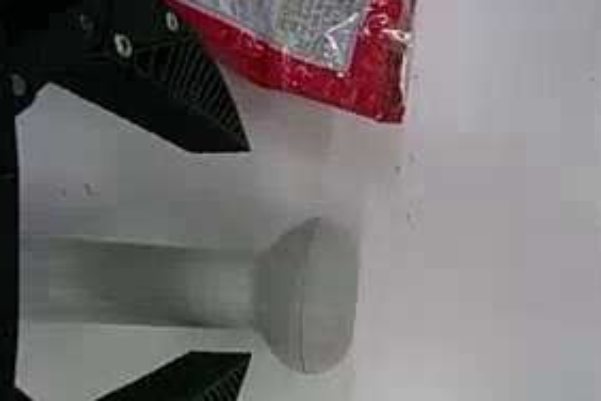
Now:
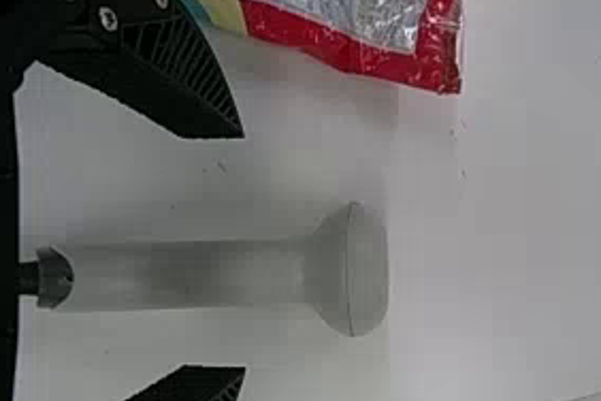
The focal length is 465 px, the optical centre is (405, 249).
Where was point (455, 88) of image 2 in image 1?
[396, 116]
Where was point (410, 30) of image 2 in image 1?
[344, 44]
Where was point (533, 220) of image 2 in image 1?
[487, 273]
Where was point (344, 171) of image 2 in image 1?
[255, 204]
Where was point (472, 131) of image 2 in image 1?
[420, 167]
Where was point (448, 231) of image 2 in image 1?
[383, 281]
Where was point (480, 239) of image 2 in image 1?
[422, 293]
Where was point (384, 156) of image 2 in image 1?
[309, 189]
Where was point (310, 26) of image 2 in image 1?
[215, 26]
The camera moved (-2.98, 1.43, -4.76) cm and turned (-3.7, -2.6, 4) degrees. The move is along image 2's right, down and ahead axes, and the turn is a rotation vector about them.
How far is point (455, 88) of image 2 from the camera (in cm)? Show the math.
Same point in image 1: (396, 116)
Lens distortion: small
Without the rotation = (396, 116) rotated by (3.7, 2.6, -4) degrees = (407, 83)
Shift in x = 407 - 455 = -48 px
Pixels from centre = 407 - 405 = 2 px
Depth = (focal length * move right - pixels from centre * move ahead) / shift = (465 * (-2.98) - 2 * (-4.76)) / (-48) = (-1385.7 - (-9.52)) / (-48) = -1376.18 / (-48) = 28.7 cm
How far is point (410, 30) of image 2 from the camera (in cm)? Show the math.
Same point in image 1: (344, 44)
Lens distortion: small
Without the rotation = (344, 44) rotated by (3.7, 2.6, -4) degrees = (348, 13)
Shift in x = 348 - 410 = -62 px
Pixels from centre = 348 - 405 = -57 px
Depth = (focal length * move right - pixels from centre * move ahead) / shift = (465 * (-2.98) - (-57) * (-4.76)) / (-62) = (-1385.7 - 271.32) / (-62) = -1657.02 / (-62) = 26.7 cm
